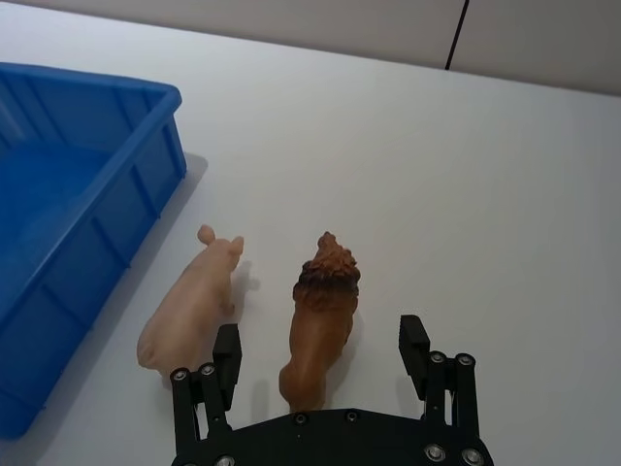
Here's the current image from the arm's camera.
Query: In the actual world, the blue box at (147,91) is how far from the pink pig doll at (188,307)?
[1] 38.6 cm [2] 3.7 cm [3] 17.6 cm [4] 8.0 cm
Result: [3] 17.6 cm
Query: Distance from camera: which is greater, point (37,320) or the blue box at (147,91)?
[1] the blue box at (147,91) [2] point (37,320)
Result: [1] the blue box at (147,91)
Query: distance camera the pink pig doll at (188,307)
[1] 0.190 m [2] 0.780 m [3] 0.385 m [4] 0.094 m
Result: [1] 0.190 m
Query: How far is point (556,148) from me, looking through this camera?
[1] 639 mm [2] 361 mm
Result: [2] 361 mm
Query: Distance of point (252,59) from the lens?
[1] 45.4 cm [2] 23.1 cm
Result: [1] 45.4 cm
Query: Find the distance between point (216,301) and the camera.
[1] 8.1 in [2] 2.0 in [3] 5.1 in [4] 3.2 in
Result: [1] 8.1 in
